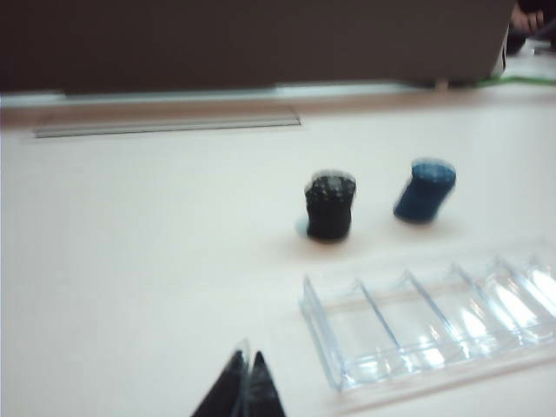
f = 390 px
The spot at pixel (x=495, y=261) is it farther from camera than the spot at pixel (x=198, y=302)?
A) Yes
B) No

A

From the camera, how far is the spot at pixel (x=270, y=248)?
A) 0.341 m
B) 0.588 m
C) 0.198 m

A

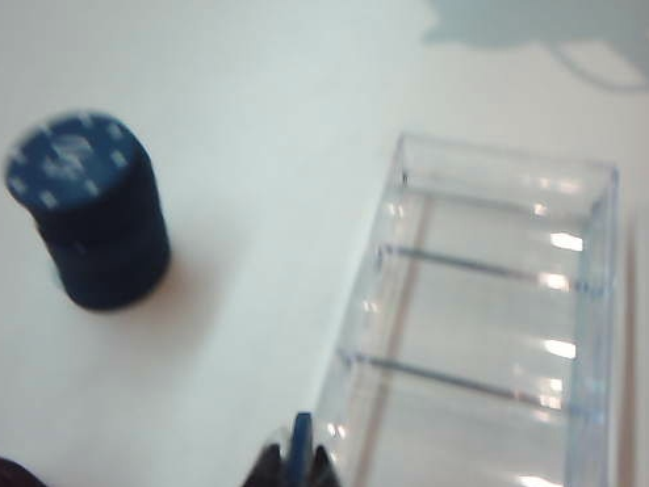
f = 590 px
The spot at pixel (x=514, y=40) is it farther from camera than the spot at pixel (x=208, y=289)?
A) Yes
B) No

A

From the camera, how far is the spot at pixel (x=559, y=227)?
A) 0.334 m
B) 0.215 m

B

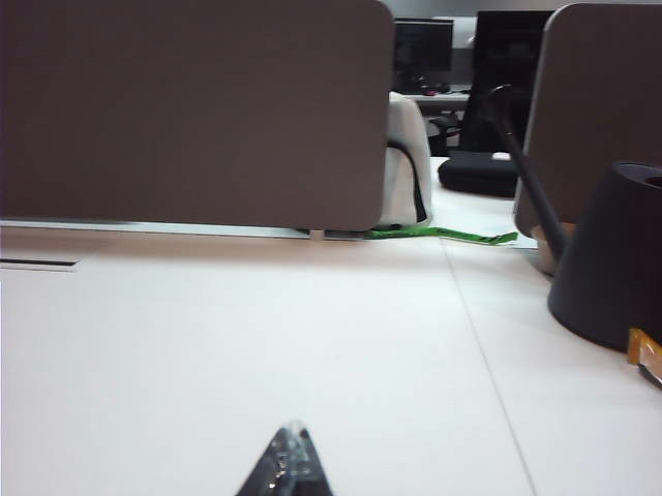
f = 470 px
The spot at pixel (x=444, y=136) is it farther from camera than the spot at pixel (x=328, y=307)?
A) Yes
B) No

A

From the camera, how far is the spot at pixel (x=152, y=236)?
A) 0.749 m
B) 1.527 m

A

